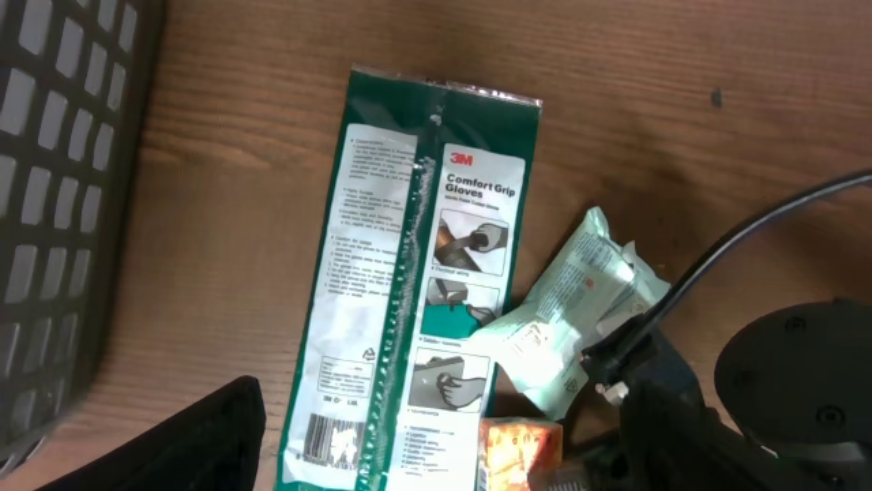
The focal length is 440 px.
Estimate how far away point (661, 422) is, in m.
0.077
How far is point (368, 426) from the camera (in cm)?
28.1
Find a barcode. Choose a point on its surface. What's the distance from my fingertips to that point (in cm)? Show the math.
Where the fingertips would meet: pixel (435, 403), depth ≈ 9.5 cm
Barcode: pixel (334, 435), depth ≈ 27.9 cm
Forward = object depth - fingertip depth = 27.9 - 9.5 = 18.4 cm
Right of the fingertips ≈ -6.6 cm
Down from the fingertips ≈ 8.6 cm
Straight-line distance = sqrt(forward^2 + right^2 + down^2) = sqrt(18.4^2 + (-6.6)^2 + 8.6^2) = 21.4 cm
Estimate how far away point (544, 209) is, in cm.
32.0
